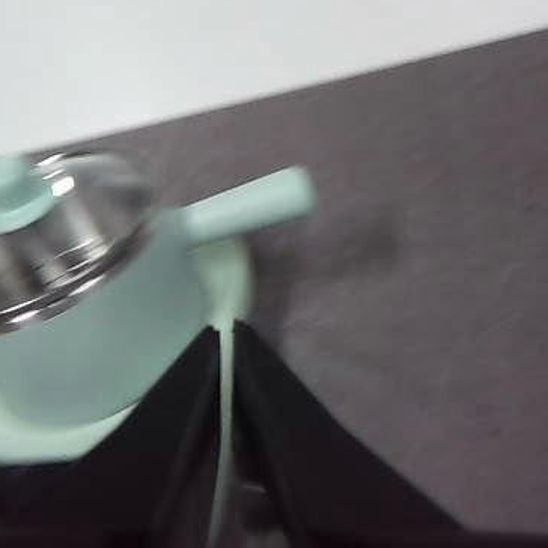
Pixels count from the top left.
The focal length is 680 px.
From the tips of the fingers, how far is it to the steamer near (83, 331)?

Roughly 243 mm

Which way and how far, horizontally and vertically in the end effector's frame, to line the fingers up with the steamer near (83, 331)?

Left by 72 mm, then down by 126 mm

